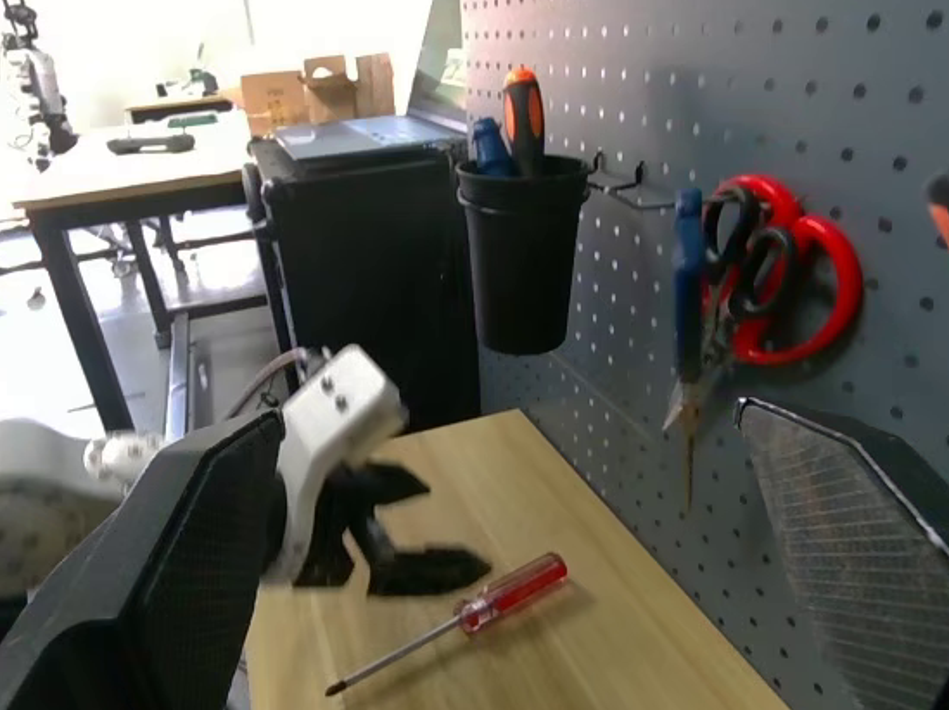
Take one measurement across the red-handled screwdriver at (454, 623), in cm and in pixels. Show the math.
Actual size ≈ 18.1 cm
Opposite edges: (329, 695), (563, 563)
Apparent size = √((563 − 329)² + (695 − 563)²) = 269 px
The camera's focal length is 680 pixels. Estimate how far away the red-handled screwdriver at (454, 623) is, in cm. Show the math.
Depth = focal length × actual size ÷ apparent size = 680 × 18.1 ÷ 269 = 45.8 cm
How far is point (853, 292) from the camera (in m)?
0.282
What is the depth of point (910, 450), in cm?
7.9
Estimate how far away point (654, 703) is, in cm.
40.9
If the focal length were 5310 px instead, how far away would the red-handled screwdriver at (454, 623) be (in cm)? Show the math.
Depth = focal length × actual size ÷ apparent size = 5310 × 18.1 ÷ 269 = 357.3 cm
